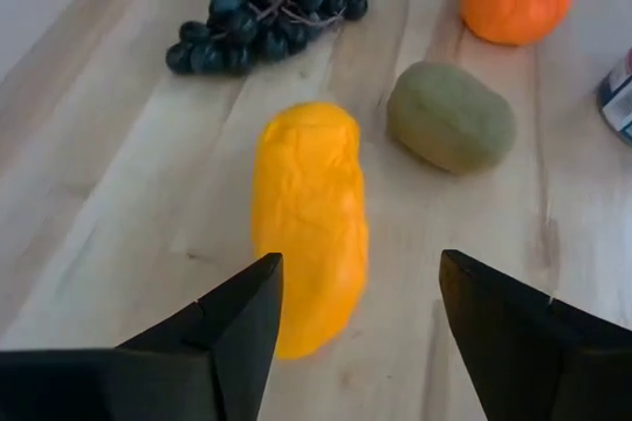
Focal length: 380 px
- If a grasp were aimed at the exact centre of this view, on which side of the green fruit @ <451, 118> would the gripper close, left or right?
= left
- Placing a thin print of this photo face up on a lightbox and looking down, which side would the green fruit @ <451, 118> appear on: right or left?
= right
